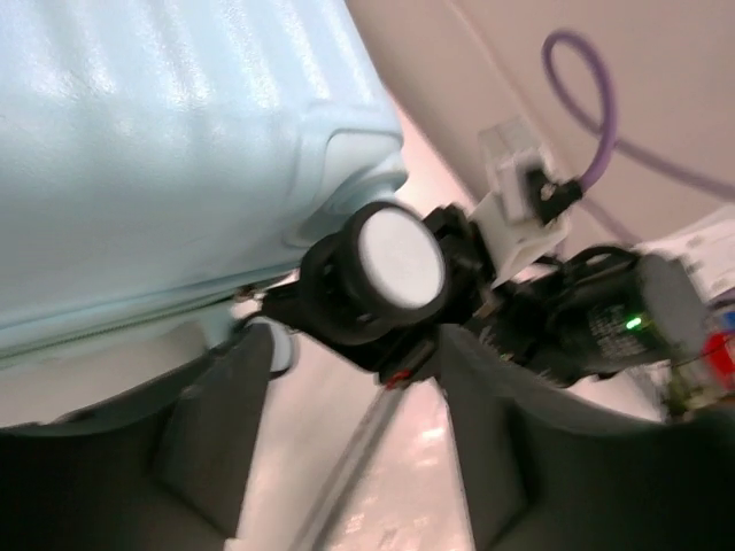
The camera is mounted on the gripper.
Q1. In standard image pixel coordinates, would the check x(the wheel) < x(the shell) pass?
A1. no

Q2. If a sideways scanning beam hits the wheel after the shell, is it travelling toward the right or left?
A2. right

